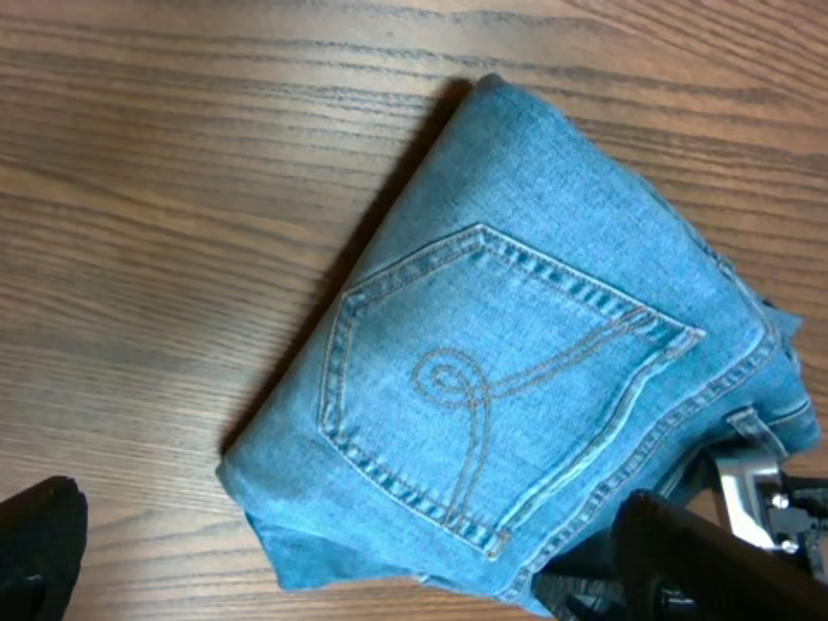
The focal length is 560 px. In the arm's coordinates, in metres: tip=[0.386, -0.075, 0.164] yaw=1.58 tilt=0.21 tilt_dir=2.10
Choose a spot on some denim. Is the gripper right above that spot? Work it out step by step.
Denim: at (545, 347)
Spot straight below the gripper: (284, 256)
Gap right in the picture ≈ 0.105 m
Gap up in the picture ≈ -0.030 m
Picture right, in the arm's axes = (cos(yaw), sin(yaw)) = (cos(1.58), sin(1.58)) = (-0.009, 1.000)
Picture up, in the arm's axes = (-sin(yaw), cos(yaw)) = (-1.000, -0.009)
Move = gap right × picture right + gap up × picture up = 0.105 × (-0.009, 1.000) + (-0.030) × (-1.000, -0.009) = (0.029, 0.105) m
New position = tip + move = (0.386, -0.075) + (0.029, 0.105) = (0.415, 0.030) m
Length of the move = √(0.029² + 0.105²) = 0.109 m
Lined up (within 0.02 m)? 0.109 ≥ 0.02, so no
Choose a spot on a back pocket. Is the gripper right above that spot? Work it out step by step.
Back pocket: at (495, 354)
Spot straight below the gripper: (284, 256)
Gap right in the picture ≈ 0.083 m
Gap up in the picture ≈ -0.032 m
Picture right, in the arm's axes = (cos(yaw), sin(yaw)) = (cos(1.58), sin(1.58)) = (-0.009, 1.000)
Picture up, in the arm's axes = (-sin(yaw), cos(yaw)) = (-1.000, -0.009)
Move = gap right × picture right + gap up × picture up = 0.083 × (-0.009, 1.000) + (-0.032) × (-1.000, -0.009) = (0.031, 0.083) m
New position = tip + move = (0.386, -0.075) + (0.031, 0.083) = (0.417, 0.008) m
Length of the move = √(0.031² + 0.083²) = 0.089 m
Lined up (within 0.02 m)? 0.089 ≥ 0.02, so no
